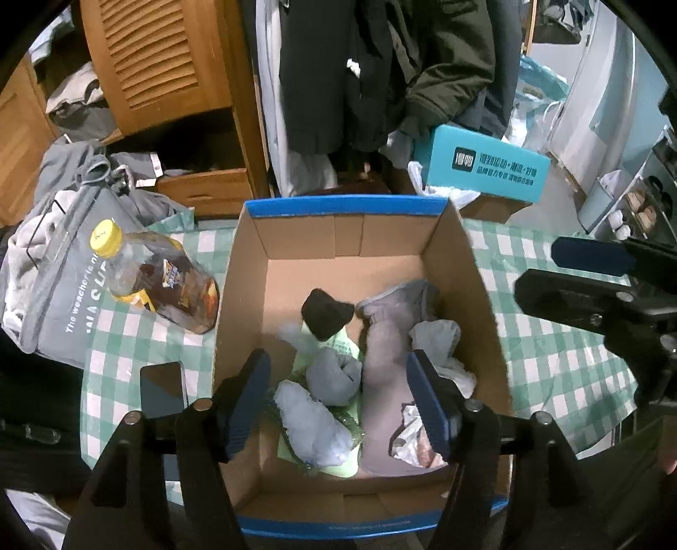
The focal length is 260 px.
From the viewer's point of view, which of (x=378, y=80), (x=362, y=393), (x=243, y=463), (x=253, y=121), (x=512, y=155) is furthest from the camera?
(x=253, y=121)

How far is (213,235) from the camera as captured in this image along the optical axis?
357 millimetres

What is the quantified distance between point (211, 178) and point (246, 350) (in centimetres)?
64.2

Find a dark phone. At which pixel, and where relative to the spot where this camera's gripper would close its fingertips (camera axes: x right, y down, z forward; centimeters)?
(163, 389), offset (-22.3, 9.9, 12.8)

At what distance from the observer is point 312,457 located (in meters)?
0.187

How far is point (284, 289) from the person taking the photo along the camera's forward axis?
0.327 metres

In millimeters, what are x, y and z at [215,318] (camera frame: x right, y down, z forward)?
(-156, 42, 305)

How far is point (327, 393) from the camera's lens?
0.227m

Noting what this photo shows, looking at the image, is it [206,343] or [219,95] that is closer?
[206,343]

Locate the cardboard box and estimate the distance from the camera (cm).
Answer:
(466, 271), 23.1 cm

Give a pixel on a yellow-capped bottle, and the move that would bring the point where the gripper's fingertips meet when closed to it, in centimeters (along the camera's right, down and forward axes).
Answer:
[157, 281], offset (-15.8, -3.8, 5.8)

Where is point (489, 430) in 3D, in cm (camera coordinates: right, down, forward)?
(5.2, 4.9, 6.7)

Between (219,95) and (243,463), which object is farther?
(219,95)

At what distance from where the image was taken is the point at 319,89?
1.259 ft

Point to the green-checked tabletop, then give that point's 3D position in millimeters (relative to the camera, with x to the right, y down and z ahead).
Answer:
(550, 360), at (327, 114, 285)

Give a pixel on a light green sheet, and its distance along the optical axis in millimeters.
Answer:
(345, 345), 283 millimeters

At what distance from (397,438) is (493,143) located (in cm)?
55.7

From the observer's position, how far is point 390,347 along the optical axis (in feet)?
0.788

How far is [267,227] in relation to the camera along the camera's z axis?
28.7 cm

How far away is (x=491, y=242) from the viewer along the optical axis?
14.16 inches

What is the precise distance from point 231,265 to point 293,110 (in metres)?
0.388

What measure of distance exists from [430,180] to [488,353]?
40.7 centimetres

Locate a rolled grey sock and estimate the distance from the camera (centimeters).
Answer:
[334,375], 22.9 centimeters
